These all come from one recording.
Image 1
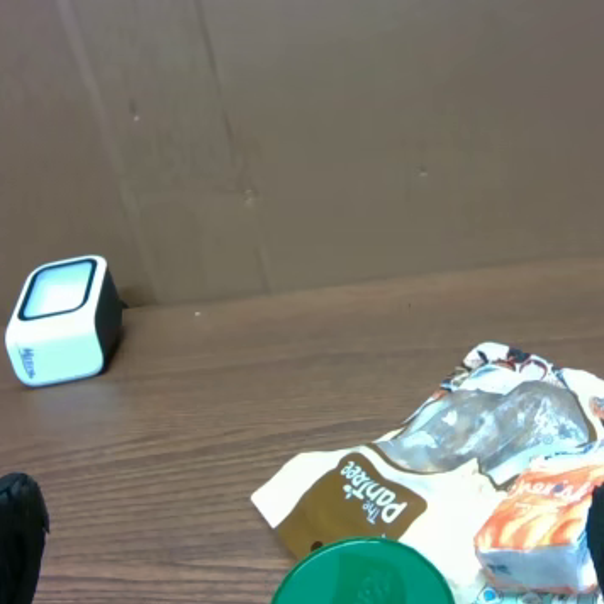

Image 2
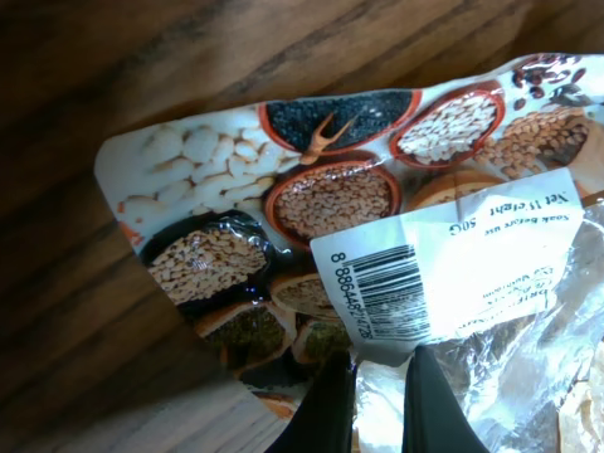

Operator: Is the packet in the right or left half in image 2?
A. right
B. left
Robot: A
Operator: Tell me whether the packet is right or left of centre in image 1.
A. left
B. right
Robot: B
